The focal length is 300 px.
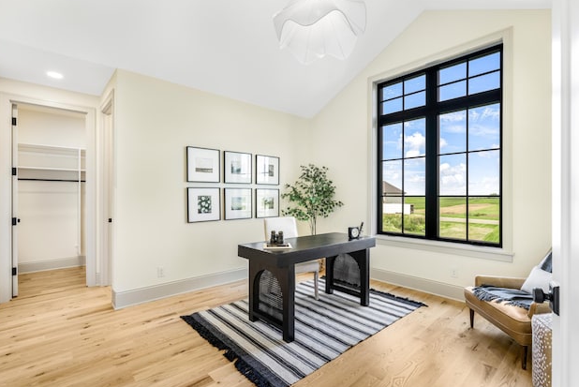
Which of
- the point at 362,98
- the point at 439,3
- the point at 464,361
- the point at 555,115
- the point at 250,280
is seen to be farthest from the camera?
the point at 362,98

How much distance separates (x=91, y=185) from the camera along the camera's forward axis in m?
4.13

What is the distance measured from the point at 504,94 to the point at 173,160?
3845mm

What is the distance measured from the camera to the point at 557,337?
0.76m

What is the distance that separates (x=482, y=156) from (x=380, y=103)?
161 cm

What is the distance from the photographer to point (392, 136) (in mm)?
4332

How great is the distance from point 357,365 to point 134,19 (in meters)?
3.60

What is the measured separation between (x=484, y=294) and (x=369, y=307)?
3.80 feet

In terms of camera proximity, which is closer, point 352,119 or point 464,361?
point 464,361

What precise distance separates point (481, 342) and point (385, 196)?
2225 millimetres

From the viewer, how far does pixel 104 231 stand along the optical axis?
13.4 ft

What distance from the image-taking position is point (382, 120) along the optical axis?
14.5 feet

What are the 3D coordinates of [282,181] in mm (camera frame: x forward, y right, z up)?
(4946, -117, 201)

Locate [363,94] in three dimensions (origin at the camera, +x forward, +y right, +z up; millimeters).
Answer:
(4481, 1115, 1488)

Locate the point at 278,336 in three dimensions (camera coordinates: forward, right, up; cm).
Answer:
(264, -10, -127)

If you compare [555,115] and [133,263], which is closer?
[555,115]

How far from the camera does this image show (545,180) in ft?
9.56

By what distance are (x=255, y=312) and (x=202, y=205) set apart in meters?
1.66

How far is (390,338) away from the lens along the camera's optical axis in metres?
2.63

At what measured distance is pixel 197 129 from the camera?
3.95 metres

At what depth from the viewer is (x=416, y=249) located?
12.8 ft

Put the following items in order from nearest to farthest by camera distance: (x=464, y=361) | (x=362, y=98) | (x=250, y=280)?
(x=464, y=361) < (x=250, y=280) < (x=362, y=98)

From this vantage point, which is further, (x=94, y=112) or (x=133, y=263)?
(x=94, y=112)
